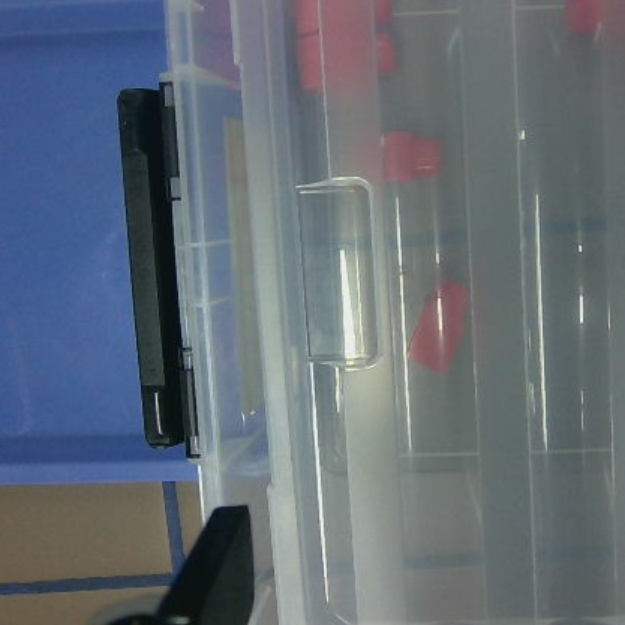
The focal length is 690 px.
- Is the tool tip left of the black latch at pixel 147,111? Return a boolean.
- False
- in the cam frame, jaws up or down toward the black latch at pixel 147,111
- Up.
- Please estimate how far the black latch at pixel 147,111 lies ahead of the gripper tips along its pointing axis. Give it in meters.
- 0.174 m.
